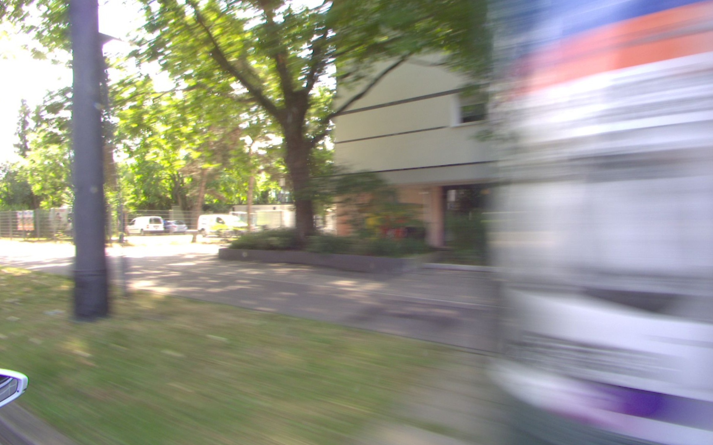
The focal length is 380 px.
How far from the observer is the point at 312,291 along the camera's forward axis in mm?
6893

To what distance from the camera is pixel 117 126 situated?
22.4 feet

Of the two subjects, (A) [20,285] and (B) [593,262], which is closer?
(B) [593,262]

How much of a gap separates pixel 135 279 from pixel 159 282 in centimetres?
73

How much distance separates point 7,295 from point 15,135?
136ft

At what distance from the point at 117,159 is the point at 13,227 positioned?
90.9 ft

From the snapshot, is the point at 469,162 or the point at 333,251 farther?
the point at 469,162

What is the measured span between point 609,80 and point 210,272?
9138 mm

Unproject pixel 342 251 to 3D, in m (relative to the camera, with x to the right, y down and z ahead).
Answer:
(-0.36, 0.74, 9.92)

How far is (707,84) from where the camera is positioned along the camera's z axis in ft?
4.88

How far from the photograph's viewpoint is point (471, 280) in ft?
25.0

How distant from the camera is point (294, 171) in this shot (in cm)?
1137

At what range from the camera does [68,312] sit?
601 centimetres

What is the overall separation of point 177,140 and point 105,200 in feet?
34.0

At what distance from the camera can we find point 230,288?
7333 millimetres

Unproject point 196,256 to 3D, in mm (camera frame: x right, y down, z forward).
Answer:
(-5480, 1111, 12880)

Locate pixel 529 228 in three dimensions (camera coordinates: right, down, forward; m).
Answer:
(0.96, 0.04, 2.06)

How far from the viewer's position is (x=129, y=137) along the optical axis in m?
15.2

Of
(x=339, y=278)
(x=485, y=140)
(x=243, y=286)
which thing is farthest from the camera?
(x=485, y=140)

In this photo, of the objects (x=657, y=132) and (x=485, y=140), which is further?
(x=485, y=140)

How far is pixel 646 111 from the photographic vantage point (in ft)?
5.16

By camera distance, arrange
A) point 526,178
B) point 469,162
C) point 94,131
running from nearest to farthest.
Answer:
point 526,178 < point 94,131 < point 469,162

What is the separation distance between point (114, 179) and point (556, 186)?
7320 millimetres
